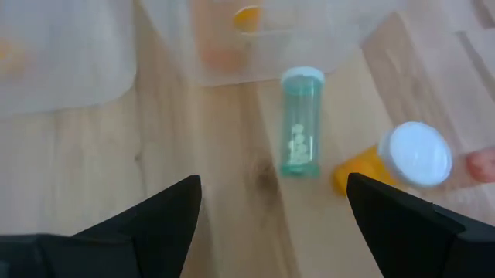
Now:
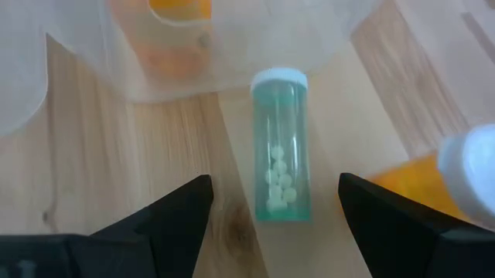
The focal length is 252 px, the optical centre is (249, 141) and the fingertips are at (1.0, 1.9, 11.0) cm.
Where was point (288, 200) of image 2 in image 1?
[303, 162]
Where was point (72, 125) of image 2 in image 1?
[152, 99]
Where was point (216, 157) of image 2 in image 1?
[253, 129]
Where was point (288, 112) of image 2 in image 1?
[309, 100]
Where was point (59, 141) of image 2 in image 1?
[144, 110]
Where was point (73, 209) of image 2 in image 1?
[154, 156]
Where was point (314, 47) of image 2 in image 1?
[331, 53]
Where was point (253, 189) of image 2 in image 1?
[279, 153]
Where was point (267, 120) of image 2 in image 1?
[292, 105]
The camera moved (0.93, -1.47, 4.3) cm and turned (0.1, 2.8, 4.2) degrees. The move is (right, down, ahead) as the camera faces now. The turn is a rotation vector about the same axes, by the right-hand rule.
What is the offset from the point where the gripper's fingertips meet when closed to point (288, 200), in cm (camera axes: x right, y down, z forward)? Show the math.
Match in image 1: (303, 162)
Lens distortion: small
Without the rotation = (303, 162) rotated by (-0.1, -2.8, -4.2) degrees = (292, 159)
Shift in y = 159 - 200 = -41 px
Pixels from centre = 159 - 141 = 18 px
Depth = (focal length * move down - pixels from centre * move ahead) / shift = (252 * (-1.47) - 18 * 4.3) / (-41) = (-370.44 - 77.4) / (-41) = -447.84 / (-41) = 10.9 cm
Right of the camera = (x - centre x) * depth / focal length = (288 - 249) * 10.9 / 252 = 1.7 cm
Down from the camera = (y - centre y) * depth / focal length = (200 - 141) * 10.9 / 252 = 2.6 cm
Offset = (right, down, depth) - fingertips = (1.7, 2.6, 10.9) - (1.0, 1.9, 11.0) = (0.7, 0.7, -0.1) cm
Between the fingers? yes
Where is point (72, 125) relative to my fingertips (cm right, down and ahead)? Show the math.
Match in image 1: (152, 99)
Lens distortion: small
Without the rotation = (152, 99) rotated by (-0.1, -2.8, -4.2) degrees = (135, 106)
Shift in x = 135 - 72 = 63 px
Pixels from centre = 135 - 249 = -114 px
Depth = (focal length * move right - pixels from centre * move ahead) / shift = (252 * 0.93 - (-114) * 4.3) / 63 = (234.36 - (-490.2)) / 63 = 724.56 / 63 = 11.5 cm
Right of the camera = (x - centre x) * depth / focal length = (72 - 249) * 11.5 / 252 = -8.1 cm
Down from the camera = (y - centre y) * depth / focal length = (125 - 141) * 11.5 / 252 = -0.7 cm
Offset = (right, down, depth) - fingertips = (-8.1, -0.7, 11.5) - (1.0, 1.9, 11.0) = (-9.1, -2.6, 0.5) cm
Between the fingers? no
